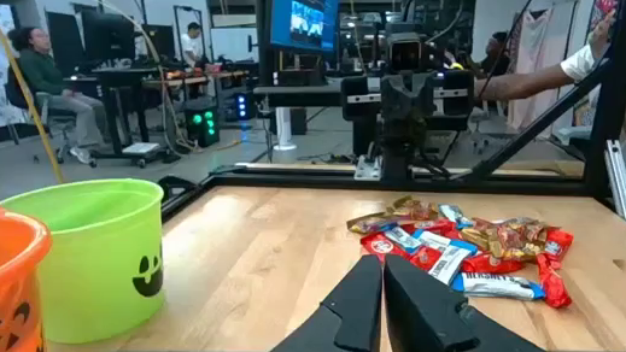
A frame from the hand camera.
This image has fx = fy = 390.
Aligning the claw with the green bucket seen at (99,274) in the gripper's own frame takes 8.6 inches left and 4.2 inches down.
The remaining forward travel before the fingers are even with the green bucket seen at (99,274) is 7.6 inches.
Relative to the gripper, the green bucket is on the left.
